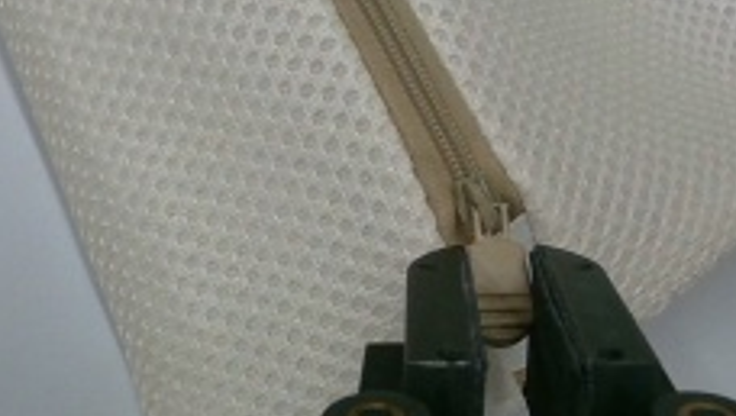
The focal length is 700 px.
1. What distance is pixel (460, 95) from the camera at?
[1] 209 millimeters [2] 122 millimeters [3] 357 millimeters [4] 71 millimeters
2
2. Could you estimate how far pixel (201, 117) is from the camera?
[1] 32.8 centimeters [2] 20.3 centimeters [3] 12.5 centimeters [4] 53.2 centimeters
3
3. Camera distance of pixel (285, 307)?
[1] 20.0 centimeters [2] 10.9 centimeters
2
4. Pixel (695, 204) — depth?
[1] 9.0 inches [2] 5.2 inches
2
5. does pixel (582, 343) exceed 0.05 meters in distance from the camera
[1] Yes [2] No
1
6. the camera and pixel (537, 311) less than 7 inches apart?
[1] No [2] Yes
2
